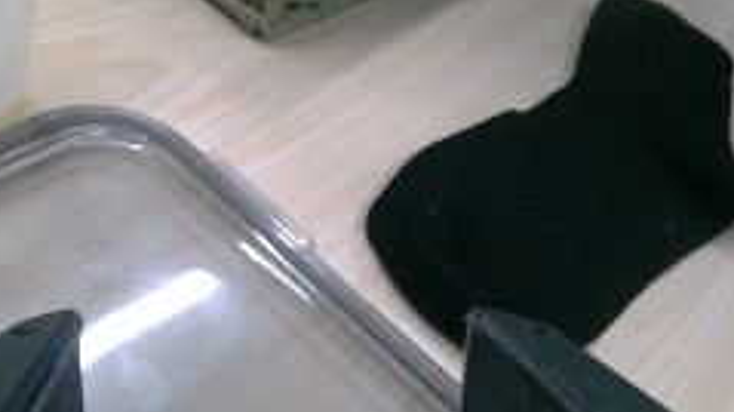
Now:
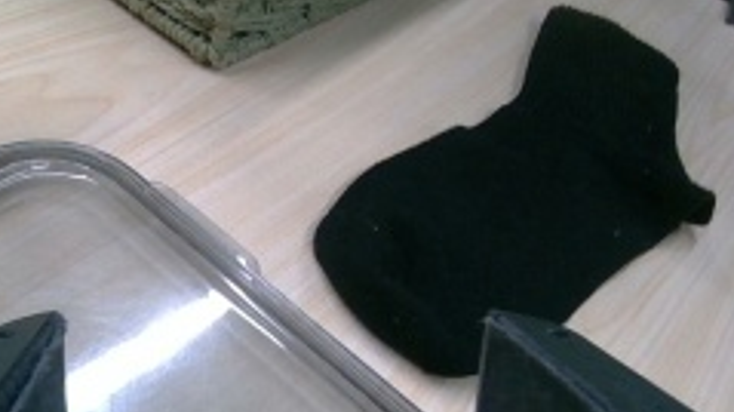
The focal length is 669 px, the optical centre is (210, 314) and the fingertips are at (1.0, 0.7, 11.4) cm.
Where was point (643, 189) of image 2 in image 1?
[698, 183]
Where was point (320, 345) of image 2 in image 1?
[375, 329]
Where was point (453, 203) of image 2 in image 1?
[506, 189]
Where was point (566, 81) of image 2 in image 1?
[619, 68]
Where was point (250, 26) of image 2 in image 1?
out of view
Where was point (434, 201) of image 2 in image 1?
[488, 186]
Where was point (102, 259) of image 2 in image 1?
[155, 232]
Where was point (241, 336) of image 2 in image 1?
[294, 316]
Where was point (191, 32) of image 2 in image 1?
[243, 1]
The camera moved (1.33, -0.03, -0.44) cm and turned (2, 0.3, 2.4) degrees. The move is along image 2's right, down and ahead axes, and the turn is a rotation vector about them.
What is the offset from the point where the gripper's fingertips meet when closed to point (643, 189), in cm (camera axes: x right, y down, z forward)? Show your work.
In image 1: (698, 183)
Lens distortion: small
With the camera's turn undone = (698, 183) rotated by (-2, -0.3, -2.4) degrees = (684, 188)
Shift in x = 684 - 643 = 41 px
Pixels from centre = 684 - 210 = 474 px
Depth = (focal length * move right - pixels from centre * move ahead) / shift = (669 * 1.33 - 474 * (-0.44)) / 41 = (889.77 - (-208.56)) / 41 = 1098.33 / 41 = 26.8 cm
Right of the camera ≈ 17.6 cm
Down from the camera ≈ -5.1 cm
From the fingertips = (right, down, depth) - fingertips = (17.6, -5.1, 26.8) - (1.0, 0.7, 11.4) = (16.6, -5.8, 15.4) cm
Between the fingers? no
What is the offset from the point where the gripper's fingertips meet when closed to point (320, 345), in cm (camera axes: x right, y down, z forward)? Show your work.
In image 1: (375, 329)
Lens distortion: small
With the camera's turn undone = (375, 329) rotated by (-2, -0.3, -2.4) degrees = (372, 345)
Shift in x = 372 - 320 = 52 px
Pixels from centre = 372 - 210 = 162 px
Depth = (focal length * move right - pixels from centre * move ahead) / shift = (669 * 1.33 - 162 * (-0.44)) / 52 = (889.77 - (-71.28)) / 52 = 961.05 / 52 = 18.5 cm
Right of the camera = (x - centre x) * depth / focal length = (320 - 210) * 18.5 / 669 = 3.0 cm
Down from the camera = (y - centre y) * depth / focal length = (345 - 314) * 18.5 / 669 = 0.9 cm
From the fingertips = (right, down, depth) - fingertips = (3.0, 0.9, 18.5) - (1.0, 0.7, 11.4) = (2.0, 0.2, 7.1) cm
Between the fingers? no
